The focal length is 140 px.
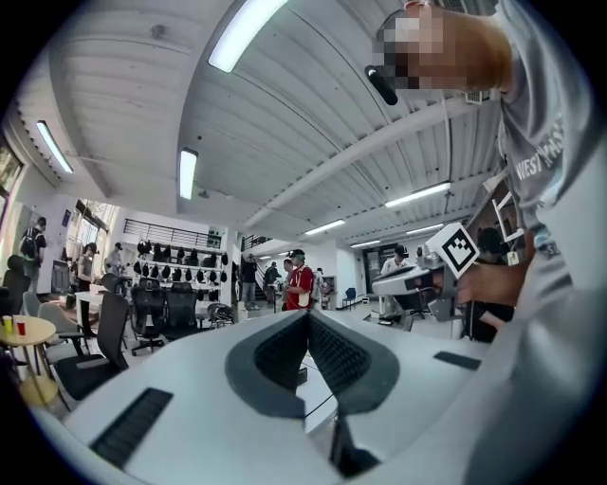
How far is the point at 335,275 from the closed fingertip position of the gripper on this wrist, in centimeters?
508.4

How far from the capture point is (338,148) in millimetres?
1746

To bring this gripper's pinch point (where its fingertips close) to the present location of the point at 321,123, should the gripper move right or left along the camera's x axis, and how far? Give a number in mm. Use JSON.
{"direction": "right", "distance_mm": 164}

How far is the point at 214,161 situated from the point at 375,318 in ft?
10.556

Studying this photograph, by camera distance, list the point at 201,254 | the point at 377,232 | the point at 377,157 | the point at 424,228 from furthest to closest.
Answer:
the point at 377,232
the point at 424,228
the point at 201,254
the point at 377,157

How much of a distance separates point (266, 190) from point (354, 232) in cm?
368.6

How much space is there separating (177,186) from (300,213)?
2777 mm

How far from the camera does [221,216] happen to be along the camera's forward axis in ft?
11.614

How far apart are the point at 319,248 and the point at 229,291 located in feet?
11.320

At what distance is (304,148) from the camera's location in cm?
175.2

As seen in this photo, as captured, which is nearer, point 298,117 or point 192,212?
point 298,117

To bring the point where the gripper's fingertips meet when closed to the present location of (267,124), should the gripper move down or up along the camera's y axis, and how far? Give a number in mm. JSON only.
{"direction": "up", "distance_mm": 1416}

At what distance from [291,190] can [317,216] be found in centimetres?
147.9

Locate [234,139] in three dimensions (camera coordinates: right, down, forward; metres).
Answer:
(-0.911, -1.306, 1.486)

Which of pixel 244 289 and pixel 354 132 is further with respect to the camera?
pixel 244 289

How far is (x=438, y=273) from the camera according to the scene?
181 millimetres

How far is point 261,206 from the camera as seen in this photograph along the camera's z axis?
3026 mm

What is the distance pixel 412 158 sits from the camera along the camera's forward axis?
1.788 meters

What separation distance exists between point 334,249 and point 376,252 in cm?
175.3

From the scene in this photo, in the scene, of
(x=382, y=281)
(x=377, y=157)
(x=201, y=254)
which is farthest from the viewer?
(x=201, y=254)

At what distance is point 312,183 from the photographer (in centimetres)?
224.5

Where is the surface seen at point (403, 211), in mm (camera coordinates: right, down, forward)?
(2766, -861, 3580)

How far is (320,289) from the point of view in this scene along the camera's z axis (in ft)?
7.006

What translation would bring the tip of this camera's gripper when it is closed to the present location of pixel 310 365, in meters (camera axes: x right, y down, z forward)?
(0.015, 0.591, 0.500)

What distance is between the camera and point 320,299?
2.099 metres

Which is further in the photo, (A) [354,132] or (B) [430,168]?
(B) [430,168]

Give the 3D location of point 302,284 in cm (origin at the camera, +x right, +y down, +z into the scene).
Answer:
(-5.8, 59.5, 193.5)
